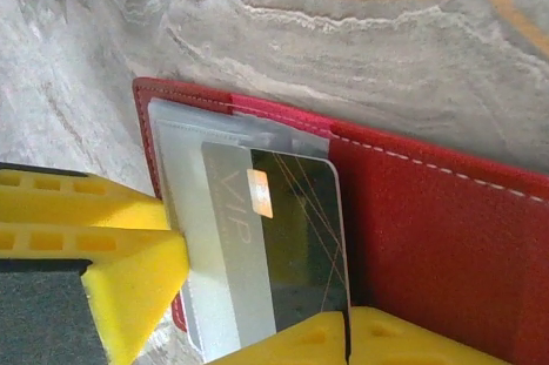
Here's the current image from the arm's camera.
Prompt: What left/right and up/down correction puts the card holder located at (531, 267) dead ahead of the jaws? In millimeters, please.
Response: right: 28, up: 27

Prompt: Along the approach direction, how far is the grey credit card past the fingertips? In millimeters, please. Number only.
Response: 21

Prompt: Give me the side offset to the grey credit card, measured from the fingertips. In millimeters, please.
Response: left: 16

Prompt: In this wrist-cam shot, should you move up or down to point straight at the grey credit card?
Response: up

